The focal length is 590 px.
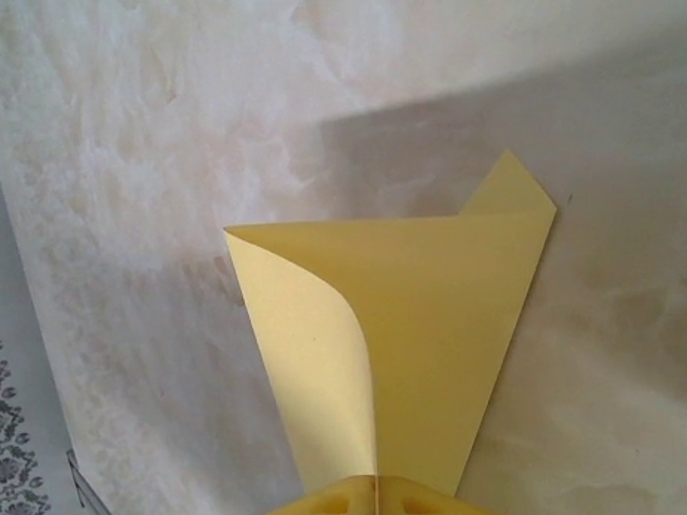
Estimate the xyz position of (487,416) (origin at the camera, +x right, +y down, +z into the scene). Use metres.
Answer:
(0.035, 0.038, 0.137)

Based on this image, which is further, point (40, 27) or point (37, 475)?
point (37, 475)

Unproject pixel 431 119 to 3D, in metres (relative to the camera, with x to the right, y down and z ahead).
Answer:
(0.020, -0.031, 0.131)

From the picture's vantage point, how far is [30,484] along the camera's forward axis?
2.305ft

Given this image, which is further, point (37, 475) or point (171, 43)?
point (37, 475)

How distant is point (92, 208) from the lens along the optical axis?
0.37 meters

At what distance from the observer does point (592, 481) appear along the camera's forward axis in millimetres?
117

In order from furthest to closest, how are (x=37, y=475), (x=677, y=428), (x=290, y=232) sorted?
(x=37, y=475) → (x=290, y=232) → (x=677, y=428)

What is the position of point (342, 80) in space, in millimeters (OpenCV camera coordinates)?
(0, -45, 153)

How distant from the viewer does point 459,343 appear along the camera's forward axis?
0.407 feet

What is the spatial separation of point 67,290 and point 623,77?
1.574ft

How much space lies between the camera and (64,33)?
328 mm

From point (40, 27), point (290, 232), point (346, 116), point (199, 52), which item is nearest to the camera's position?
point (290, 232)

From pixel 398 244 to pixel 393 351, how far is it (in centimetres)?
2.3

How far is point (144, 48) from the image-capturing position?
248 mm

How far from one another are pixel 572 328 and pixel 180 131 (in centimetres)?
17.8

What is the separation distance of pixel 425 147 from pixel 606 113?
0.145ft

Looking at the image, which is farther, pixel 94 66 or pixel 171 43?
pixel 94 66

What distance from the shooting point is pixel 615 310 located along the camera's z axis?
10.5cm

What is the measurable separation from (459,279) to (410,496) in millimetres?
50

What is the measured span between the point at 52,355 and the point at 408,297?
611 mm

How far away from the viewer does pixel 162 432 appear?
366 millimetres

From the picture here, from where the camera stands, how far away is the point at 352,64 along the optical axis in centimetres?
14.8
